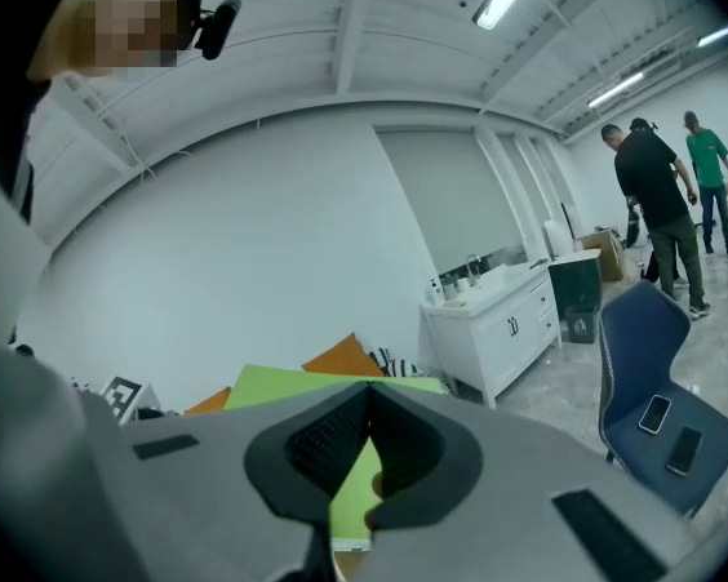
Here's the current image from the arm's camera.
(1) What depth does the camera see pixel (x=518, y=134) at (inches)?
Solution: Close to 81.0in.
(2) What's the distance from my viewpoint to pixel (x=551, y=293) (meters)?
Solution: Roughly 1.177m.
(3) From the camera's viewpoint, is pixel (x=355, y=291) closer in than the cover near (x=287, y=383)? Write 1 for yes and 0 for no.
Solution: 0
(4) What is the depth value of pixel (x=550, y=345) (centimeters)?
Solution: Looks like 131.9cm.
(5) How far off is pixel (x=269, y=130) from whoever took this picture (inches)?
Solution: Close to 51.1in.
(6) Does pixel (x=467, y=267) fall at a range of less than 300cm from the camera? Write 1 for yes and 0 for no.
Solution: 1
